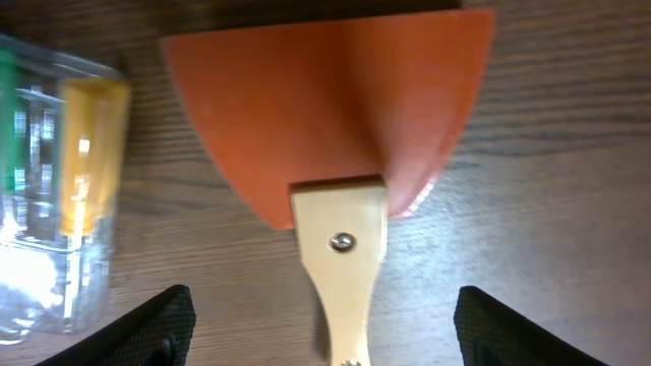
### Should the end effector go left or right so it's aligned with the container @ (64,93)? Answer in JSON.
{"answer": "left"}

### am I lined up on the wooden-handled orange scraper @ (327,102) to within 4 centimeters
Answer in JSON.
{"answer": false}

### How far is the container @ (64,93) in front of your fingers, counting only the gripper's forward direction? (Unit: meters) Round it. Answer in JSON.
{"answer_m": 0.03}

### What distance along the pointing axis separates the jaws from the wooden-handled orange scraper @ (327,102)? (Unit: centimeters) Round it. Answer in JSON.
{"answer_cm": 3}

